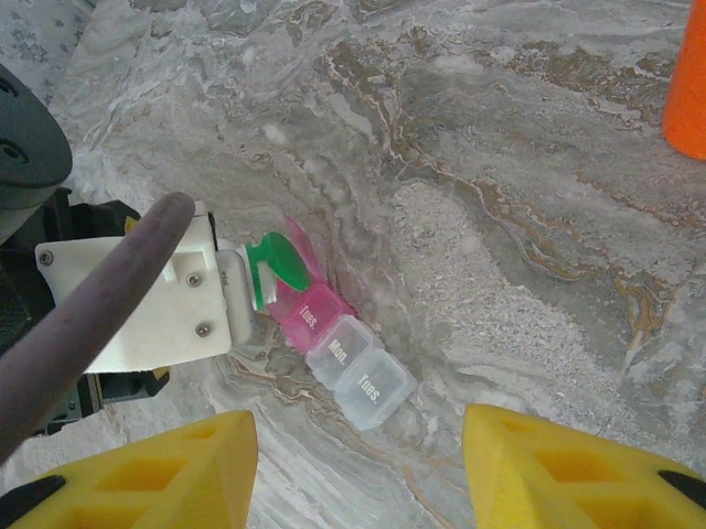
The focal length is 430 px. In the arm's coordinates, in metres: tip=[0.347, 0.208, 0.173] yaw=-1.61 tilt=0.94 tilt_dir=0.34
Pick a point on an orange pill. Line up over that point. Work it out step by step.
Orange pill: at (685, 109)
Where the gripper would land: (495, 438)
Error right in the picture ≈ 0.113 m
Error up in the picture ≈ 0.137 m
Picture right, in the arm's axes = (cos(yaw), sin(yaw)) = (cos(-1.61), sin(-1.61)) = (-0.039, -0.999)
Picture up, in the arm's axes = (-sin(yaw), cos(yaw)) = (0.999, -0.039)
Move = error right · picture right + error up · picture up = 0.113 · (-0.039, -0.999) + 0.137 · (0.999, -0.039) = (0.132, -0.118) m
Goal = tip + move = (0.347, 0.208) + (0.132, -0.118) = (0.479, 0.090) m
Distance to move = √(0.132² + (-0.118)²) = 0.177 m
Lined up to begin with (within 0.02 m)? 0.177 ≥ 0.02, so no
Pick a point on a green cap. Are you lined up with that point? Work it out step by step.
Green cap: at (276, 250)
Where the gripper would land: (495, 438)
Error right in the picture ≈ -0.094 m
Error up in the picture ≈ 0.100 m
Picture right, in the arm's axes = (cos(yaw), sin(yaw)) = (cos(-1.61), sin(-1.61)) = (-0.039, -0.999)
Picture up, in the arm's axes = (-sin(yaw), cos(yaw)) = (0.999, -0.039)
Move = error right · picture right + error up · picture up = -0.094 · (-0.039, -0.999) + 0.100 · (0.999, -0.039) = (0.104, 0.090) m
Goal = tip + move = (0.347, 0.208) + (0.104, 0.090) = (0.451, 0.298) m
Distance to move = √(0.104² + 0.090²) = 0.138 m
Lined up (within 0.02 m)? 0.138 ≥ 0.02, so no
